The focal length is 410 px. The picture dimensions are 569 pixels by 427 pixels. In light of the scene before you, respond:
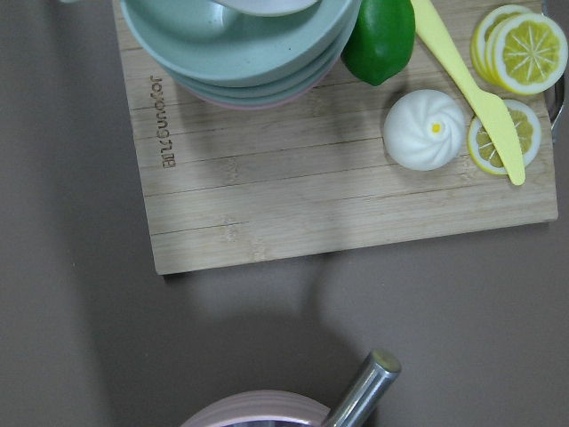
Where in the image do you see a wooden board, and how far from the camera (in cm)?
[338, 178], 32.9 cm

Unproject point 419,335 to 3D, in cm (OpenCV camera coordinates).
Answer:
(11.6, 10.7, 35.6)

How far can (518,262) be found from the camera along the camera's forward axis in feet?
1.15

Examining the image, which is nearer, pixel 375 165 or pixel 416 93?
pixel 416 93

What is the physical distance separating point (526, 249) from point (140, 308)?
330 millimetres

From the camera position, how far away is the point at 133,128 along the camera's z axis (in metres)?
0.32

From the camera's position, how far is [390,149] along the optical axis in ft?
1.02

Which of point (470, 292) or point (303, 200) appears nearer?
point (303, 200)

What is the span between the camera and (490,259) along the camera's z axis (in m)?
0.35

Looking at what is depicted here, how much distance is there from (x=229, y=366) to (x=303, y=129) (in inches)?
8.23

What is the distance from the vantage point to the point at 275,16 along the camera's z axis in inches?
9.85

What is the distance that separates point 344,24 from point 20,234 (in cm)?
30.0

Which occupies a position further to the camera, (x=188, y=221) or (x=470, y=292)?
(x=470, y=292)

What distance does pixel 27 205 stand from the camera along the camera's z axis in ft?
1.09

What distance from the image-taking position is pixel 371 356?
0.752 ft

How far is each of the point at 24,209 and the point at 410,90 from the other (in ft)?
1.06

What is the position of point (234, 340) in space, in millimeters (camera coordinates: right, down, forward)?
(-44, 109, 351)

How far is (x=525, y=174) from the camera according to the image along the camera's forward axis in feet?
1.09
